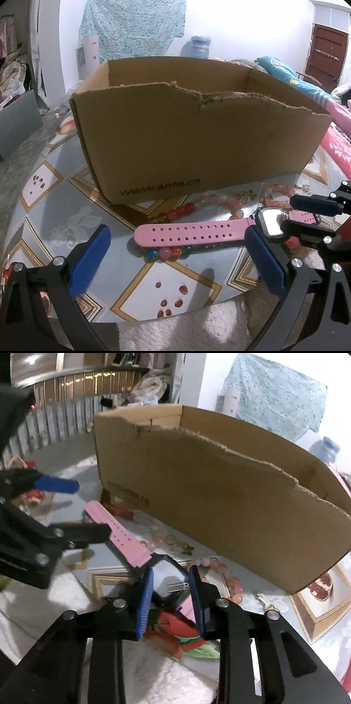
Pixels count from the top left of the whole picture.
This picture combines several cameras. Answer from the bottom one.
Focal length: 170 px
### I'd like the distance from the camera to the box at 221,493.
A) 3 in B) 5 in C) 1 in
B

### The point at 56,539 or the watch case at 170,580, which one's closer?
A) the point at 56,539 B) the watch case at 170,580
A

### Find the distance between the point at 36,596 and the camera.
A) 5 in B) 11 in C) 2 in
A

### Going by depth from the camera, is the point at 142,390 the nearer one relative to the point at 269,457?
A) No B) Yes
A

